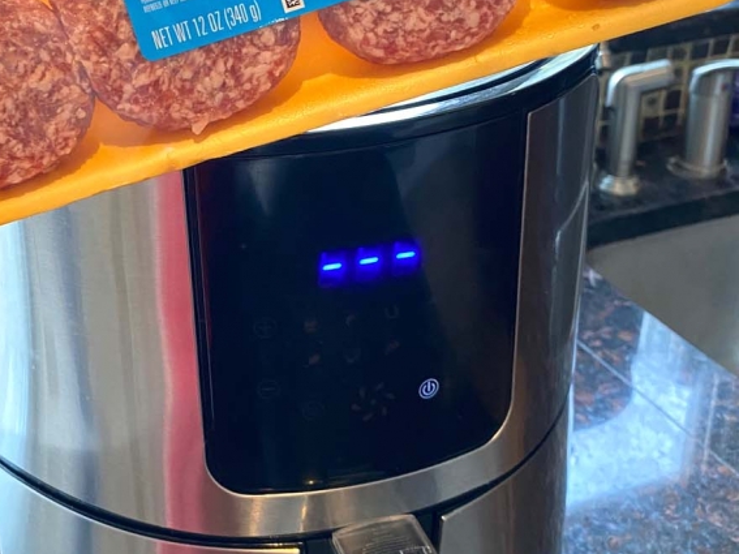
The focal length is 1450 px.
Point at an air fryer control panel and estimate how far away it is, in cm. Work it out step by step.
Position in the image: (356, 305)
Edge pixels: (232, 488), (510, 115)
Apparent size = sqrt((510 - 232)^2 + (488 - 115)^2) = 465 px
Real size: about 17.0 cm
Distance = focal length * real size / apparent size = 1450 * 17.0 / 465 = 53.0 cm
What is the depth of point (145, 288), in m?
0.508
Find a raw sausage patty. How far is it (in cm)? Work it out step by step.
Position in the image: (168, 77)
Edge pixels: (50, 3), (262, 97)
Apparent size = sqrt((262 - 50)^2 + (97 - 3)^2) = 232 px
Real size: about 7.5 cm
Distance = focal length * real size / apparent size = 1450 * 7.5 / 232 = 46.9 cm
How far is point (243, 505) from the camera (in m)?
0.543
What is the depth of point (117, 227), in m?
0.498
